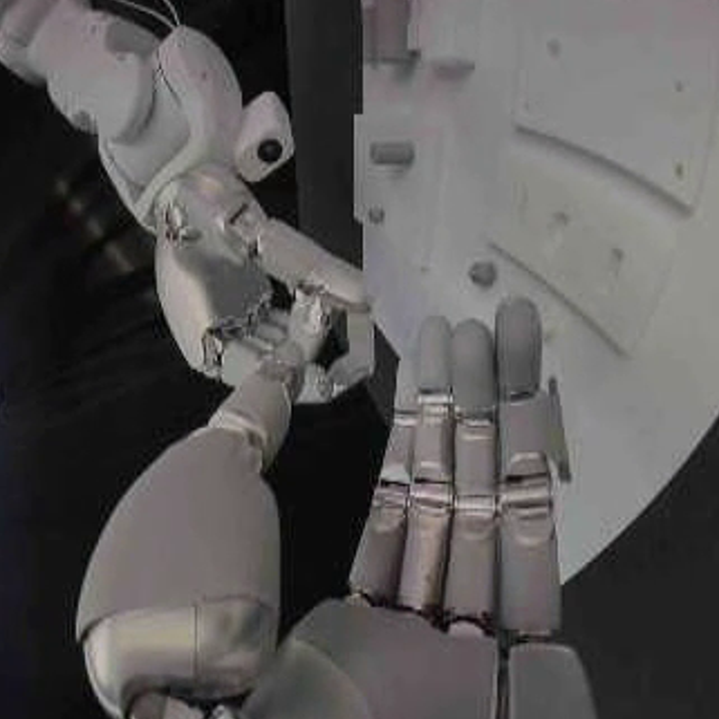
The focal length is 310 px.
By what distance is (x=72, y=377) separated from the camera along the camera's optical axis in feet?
3.26

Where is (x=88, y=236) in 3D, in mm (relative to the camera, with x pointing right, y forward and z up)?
(-1074, 910, 459)

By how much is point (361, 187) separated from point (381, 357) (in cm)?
20.4

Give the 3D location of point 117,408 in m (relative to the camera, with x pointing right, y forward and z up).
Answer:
(-0.882, 0.886, -0.109)

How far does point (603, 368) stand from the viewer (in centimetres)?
14.1

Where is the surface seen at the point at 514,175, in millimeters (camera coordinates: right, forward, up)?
(96, 169, 95)

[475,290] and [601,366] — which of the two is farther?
[475,290]

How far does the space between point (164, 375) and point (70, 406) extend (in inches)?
18.15

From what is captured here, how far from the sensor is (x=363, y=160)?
32.3cm

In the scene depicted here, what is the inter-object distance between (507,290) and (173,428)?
967 millimetres

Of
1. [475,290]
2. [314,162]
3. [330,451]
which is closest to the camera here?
[475,290]

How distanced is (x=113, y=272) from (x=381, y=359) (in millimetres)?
1290

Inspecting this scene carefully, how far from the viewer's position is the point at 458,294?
0.837ft

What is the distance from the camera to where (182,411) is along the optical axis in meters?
0.89

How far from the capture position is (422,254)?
0.900 ft

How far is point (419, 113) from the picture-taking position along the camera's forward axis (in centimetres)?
23.7

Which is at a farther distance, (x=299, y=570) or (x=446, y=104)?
(x=299, y=570)

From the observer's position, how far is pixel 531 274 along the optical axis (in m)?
0.18

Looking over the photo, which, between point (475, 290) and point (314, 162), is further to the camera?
point (314, 162)

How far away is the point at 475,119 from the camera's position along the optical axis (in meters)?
0.19

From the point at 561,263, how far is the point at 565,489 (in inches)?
4.68

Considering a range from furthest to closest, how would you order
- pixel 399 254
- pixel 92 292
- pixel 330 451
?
1. pixel 92 292
2. pixel 330 451
3. pixel 399 254

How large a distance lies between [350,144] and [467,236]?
0.24 m
